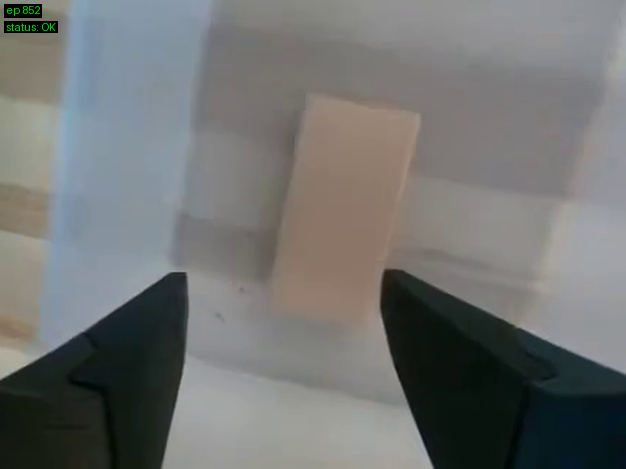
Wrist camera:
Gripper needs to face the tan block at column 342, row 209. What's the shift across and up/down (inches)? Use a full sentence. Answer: Getting the TCP in line with the tan block at column 342, row 209 takes 0.6in to the right and 0.4in up.
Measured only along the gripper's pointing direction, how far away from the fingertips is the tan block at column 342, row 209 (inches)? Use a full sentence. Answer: Moving straight along its axis, the tool tip reaches the level of the tan block at column 342, row 209 after 1.0in.
